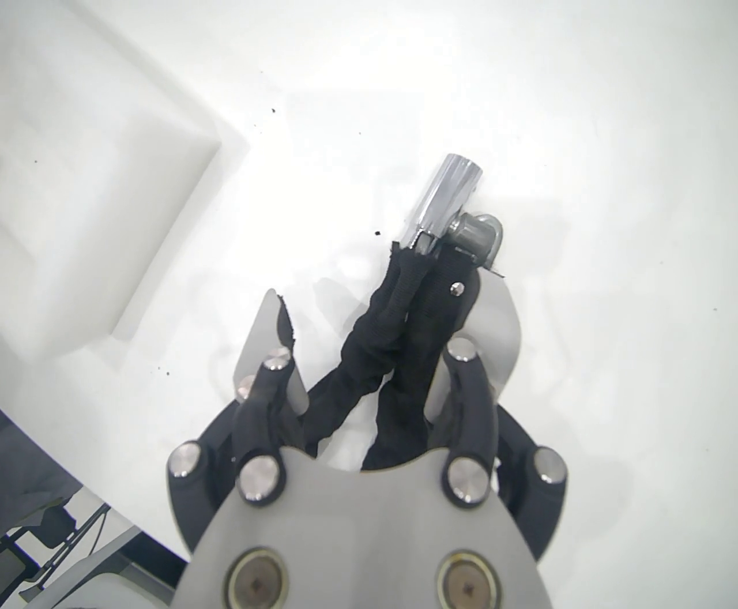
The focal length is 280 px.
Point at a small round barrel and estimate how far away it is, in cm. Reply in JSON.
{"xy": [475, 233], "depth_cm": 11.5}
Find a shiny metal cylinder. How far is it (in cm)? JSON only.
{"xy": [447, 197], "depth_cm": 11.3}
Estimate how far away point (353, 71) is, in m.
0.125
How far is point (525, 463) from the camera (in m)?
0.067
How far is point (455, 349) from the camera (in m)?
0.082
